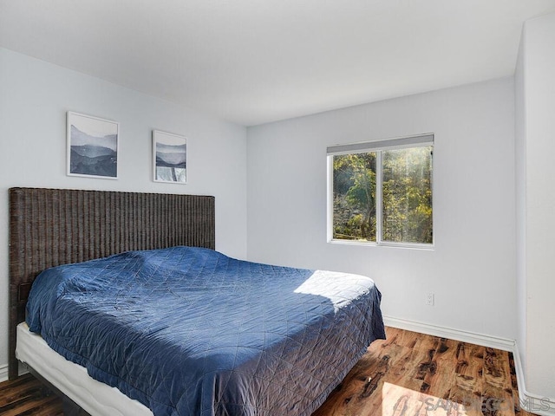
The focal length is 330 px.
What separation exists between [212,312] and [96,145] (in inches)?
78.3

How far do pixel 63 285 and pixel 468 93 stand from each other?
147 inches

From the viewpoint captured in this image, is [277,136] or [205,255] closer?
[205,255]

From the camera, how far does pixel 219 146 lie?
4305 mm

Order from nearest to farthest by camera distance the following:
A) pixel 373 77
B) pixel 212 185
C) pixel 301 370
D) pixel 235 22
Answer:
1. pixel 301 370
2. pixel 235 22
3. pixel 373 77
4. pixel 212 185

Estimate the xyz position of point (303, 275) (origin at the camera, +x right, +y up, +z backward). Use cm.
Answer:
(23, -60, -296)

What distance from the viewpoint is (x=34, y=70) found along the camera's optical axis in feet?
8.54

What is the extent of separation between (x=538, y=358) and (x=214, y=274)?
2414 mm

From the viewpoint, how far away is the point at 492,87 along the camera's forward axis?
3000 mm

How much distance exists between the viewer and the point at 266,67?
275 centimetres

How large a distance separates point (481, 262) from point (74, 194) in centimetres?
365

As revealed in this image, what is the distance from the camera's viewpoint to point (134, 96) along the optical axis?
3303 millimetres

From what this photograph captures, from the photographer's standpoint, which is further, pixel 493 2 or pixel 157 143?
pixel 157 143

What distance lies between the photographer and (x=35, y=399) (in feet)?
7.30

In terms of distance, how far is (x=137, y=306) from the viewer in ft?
6.73

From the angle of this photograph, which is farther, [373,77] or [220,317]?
[373,77]

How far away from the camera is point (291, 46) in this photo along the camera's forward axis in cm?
239

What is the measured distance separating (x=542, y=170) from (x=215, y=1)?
7.24 ft

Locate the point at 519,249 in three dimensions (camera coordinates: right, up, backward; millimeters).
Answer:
(1932, -330, -2652)

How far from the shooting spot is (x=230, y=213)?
446 cm

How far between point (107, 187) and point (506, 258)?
3665mm

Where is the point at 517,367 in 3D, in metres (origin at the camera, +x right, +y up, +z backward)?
(1.81, -1.21, -2.50)

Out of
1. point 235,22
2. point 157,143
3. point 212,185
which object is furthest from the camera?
point 212,185
